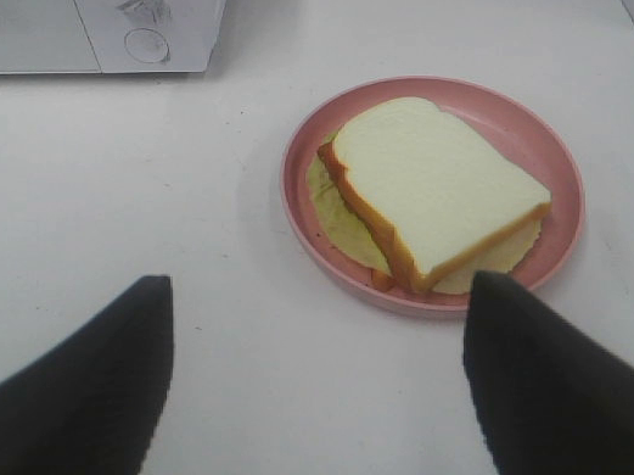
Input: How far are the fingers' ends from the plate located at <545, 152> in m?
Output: 0.372 m
